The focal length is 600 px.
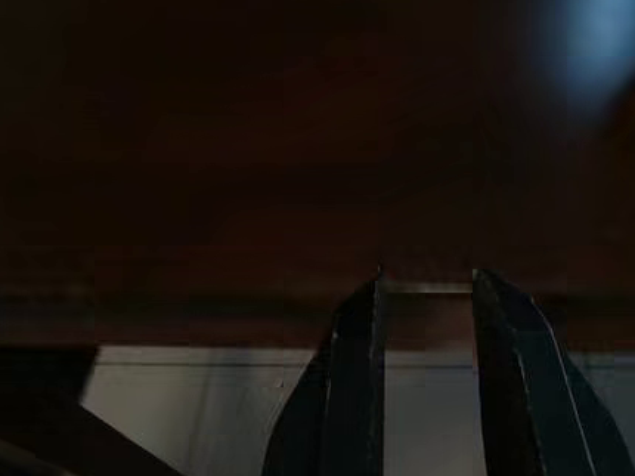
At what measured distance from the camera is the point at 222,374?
86.2 cm

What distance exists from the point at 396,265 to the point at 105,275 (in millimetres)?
81

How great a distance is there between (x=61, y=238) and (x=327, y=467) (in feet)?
0.46

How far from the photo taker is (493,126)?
0.19 metres

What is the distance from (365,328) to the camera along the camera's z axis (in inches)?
3.45

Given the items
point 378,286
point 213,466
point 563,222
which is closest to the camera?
point 378,286

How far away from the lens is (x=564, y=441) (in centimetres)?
6.7

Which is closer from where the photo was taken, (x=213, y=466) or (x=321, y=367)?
(x=321, y=367)

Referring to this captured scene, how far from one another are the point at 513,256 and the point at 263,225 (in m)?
0.07

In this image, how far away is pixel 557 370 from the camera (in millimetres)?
75

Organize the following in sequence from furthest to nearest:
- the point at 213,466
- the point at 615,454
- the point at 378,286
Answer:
the point at 213,466, the point at 378,286, the point at 615,454

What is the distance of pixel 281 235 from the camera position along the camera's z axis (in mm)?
167

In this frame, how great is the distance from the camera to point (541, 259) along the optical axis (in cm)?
14.8

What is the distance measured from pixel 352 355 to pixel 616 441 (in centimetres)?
3.5

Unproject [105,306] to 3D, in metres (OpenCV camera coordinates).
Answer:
(-0.058, 0.019, 0.172)

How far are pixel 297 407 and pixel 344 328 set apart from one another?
15 mm

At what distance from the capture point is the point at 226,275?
16.6 cm

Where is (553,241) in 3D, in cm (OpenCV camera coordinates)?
(6.1, 0.1, 15.0)

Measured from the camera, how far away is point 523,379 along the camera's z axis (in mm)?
75

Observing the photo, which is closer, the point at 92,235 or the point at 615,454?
the point at 615,454

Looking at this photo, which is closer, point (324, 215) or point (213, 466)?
point (324, 215)

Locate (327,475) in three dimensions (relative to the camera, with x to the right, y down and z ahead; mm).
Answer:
(1, 26, 67)
